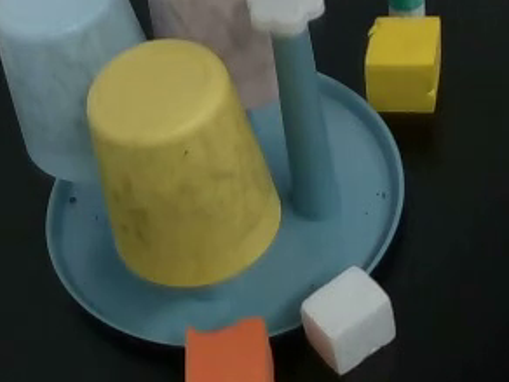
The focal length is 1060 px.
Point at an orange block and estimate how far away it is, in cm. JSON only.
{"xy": [229, 363], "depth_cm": 48.8}
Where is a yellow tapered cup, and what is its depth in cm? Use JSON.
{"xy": [194, 206], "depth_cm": 46.3}
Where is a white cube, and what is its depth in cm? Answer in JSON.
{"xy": [349, 313], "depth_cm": 49.9}
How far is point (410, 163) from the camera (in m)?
0.584
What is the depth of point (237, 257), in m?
0.488
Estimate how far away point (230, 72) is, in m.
0.504
